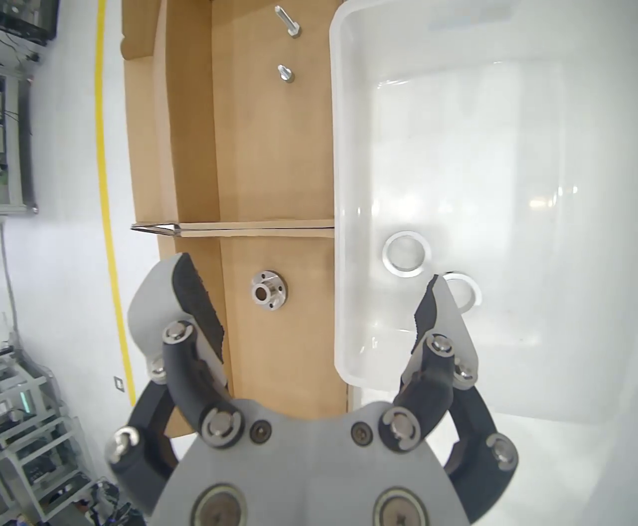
the point at column 96, row 504 depth (from camera) - 2605 mm
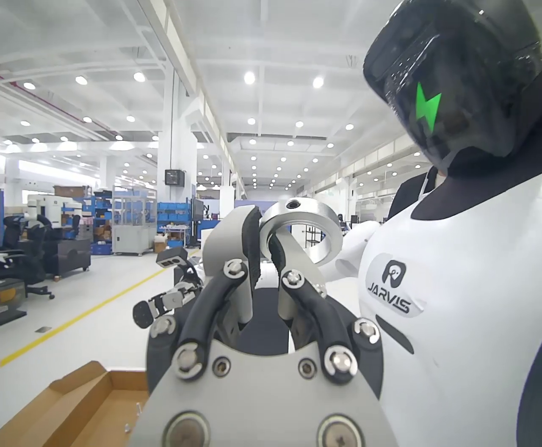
the point at column 185, row 86 depth (from camera) - 5099 mm
